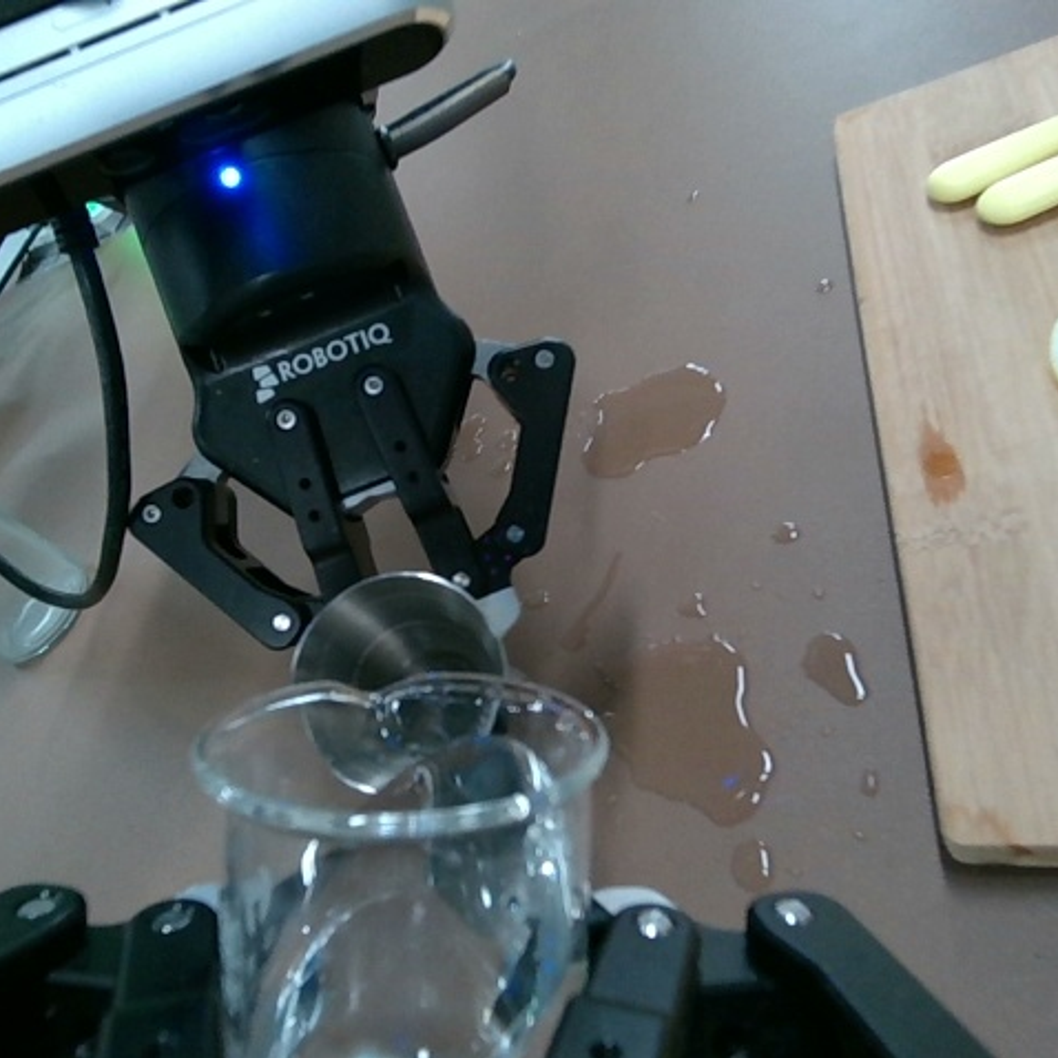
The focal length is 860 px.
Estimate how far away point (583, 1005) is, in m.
0.09
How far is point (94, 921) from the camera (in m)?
0.36
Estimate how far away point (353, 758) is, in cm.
13.3
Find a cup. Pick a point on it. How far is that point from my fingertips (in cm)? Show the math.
Where the fingertips would meet: pixel (440, 847), depth ≈ 16.4 cm
Cup: pixel (406, 919), depth ≈ 9.8 cm
Ahead = object depth - fingertip depth = 9.8 - 16.4 = -6.6 cm
Right of the fingertips ≈ 0.0 cm
Down from the fingertips ≈ -1.6 cm
Distance = sqrt(ahead^2 + right^2 + down^2) = sqrt((-6.6)^2 + 0.0^2 + (-1.6)^2) = 6.8 cm
